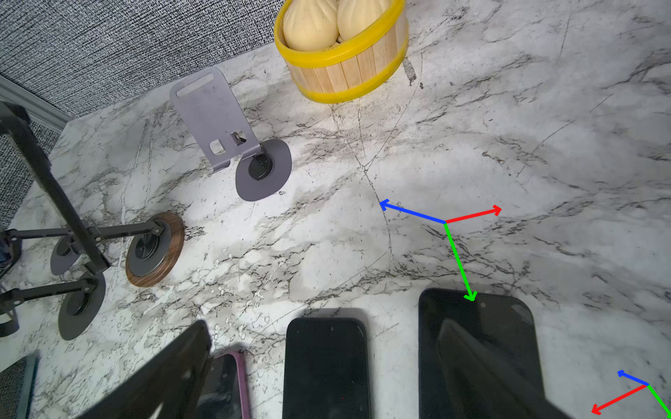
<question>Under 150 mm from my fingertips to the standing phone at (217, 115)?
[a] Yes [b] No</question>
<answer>[b] No</answer>
